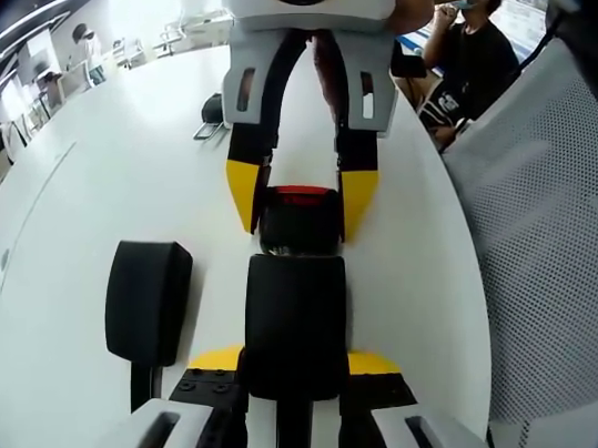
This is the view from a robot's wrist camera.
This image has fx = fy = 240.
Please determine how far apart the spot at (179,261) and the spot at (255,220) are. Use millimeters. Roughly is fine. They're about 58 mm apart.
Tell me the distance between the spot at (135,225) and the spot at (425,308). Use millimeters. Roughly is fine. Close to 233 mm.
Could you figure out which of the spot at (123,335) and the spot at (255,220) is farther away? It would be the spot at (255,220).
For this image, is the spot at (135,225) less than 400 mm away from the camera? Yes
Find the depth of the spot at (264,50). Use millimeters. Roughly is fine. The camera is 112 mm from the spot at (264,50).
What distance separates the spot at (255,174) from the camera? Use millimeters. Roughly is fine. 138 mm from the camera.
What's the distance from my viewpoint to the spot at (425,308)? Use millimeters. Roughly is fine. The camera is 138 mm from the spot at (425,308).
